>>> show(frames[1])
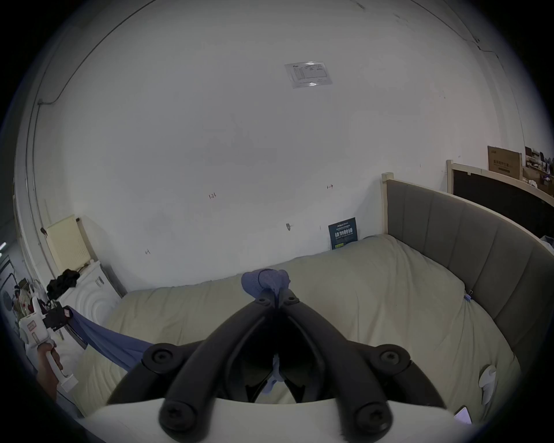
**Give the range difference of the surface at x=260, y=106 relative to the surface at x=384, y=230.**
-20.4 cm

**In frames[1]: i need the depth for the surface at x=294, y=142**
76.7 cm

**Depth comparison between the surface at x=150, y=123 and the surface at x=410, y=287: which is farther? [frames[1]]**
the surface at x=150, y=123

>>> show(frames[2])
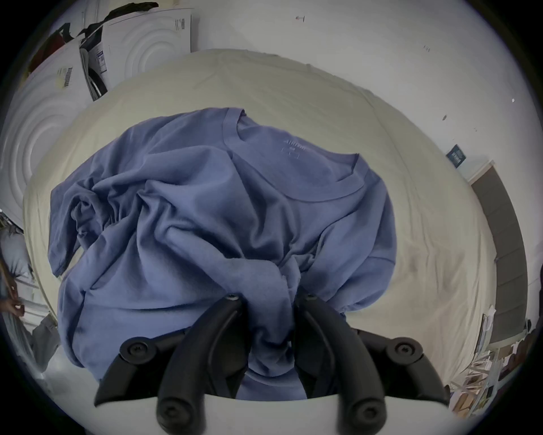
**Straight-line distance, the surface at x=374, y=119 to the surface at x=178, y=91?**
42.8 cm

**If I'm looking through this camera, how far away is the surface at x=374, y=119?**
29.1 cm

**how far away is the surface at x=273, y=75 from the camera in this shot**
28.5 cm

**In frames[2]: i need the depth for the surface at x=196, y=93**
20.0 cm

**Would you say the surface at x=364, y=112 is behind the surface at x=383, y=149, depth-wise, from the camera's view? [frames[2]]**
yes

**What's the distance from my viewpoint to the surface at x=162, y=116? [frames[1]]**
64.9 cm

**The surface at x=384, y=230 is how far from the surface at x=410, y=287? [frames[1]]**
52.2 cm

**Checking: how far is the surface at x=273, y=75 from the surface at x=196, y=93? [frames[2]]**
20.2 cm

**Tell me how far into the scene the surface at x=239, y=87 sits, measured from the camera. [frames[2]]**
22.4 cm

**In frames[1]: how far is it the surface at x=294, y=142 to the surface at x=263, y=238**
54.7 cm

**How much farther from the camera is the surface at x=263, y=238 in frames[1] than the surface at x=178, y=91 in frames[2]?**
72.9 cm

